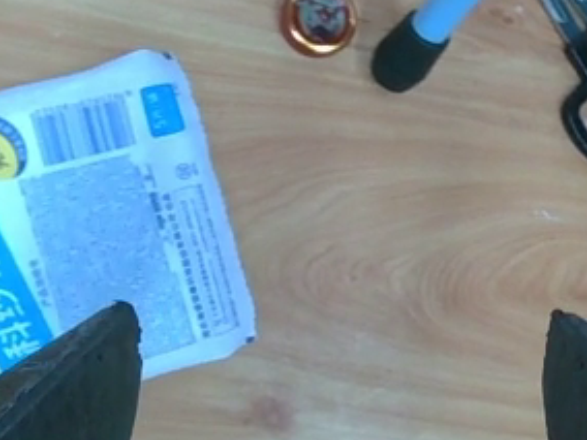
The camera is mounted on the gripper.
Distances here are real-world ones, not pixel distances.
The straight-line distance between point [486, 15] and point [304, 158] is 89 mm.
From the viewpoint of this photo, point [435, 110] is 320 mm away.
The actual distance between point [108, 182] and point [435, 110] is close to 119 mm.
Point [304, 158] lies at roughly 306 mm from the camera.
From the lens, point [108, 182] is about 274 mm away.
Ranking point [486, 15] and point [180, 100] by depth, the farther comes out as point [486, 15].
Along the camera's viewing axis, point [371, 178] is 312 mm out.
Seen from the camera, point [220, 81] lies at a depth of 300 mm.
